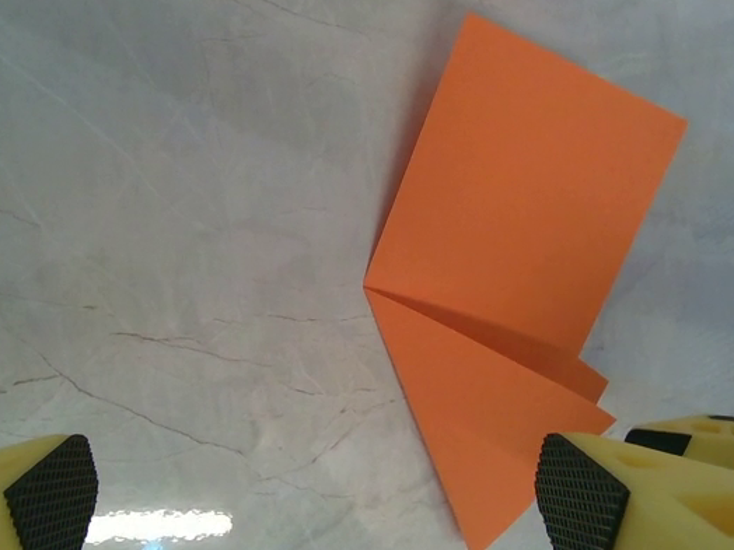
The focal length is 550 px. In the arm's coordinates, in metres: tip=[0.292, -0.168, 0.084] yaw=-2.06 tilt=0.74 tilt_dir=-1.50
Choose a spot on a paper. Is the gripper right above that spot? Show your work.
Paper: at (514, 240)
Spot straight below the gripper: (159, 371)
Error right in the image ~ 0.125 m
Error up in the image ~ 0.030 m
Image right, in the arm's axes = (cos(yaw), sin(yaw)) = (cos(-2.06), sin(-2.06)) = (-0.470, -0.883)
Image up, in the arm's axes = (-sin(yaw), cos(yaw)) = (0.883, -0.470)
Move = error right * image right + error up * image up = 0.125 * (-0.470, -0.883) + 0.030 * (0.883, -0.470) = (-0.032, -0.124) m
Target = tip + move = (0.292, -0.168) + (-0.032, -0.124) = (0.260, -0.292) m
Distance to move = sqrt((-0.032)**2 + (-0.124)**2) = 0.128 m
Lined up (within 0.02 m)? 0.128 >= 0.02, so no
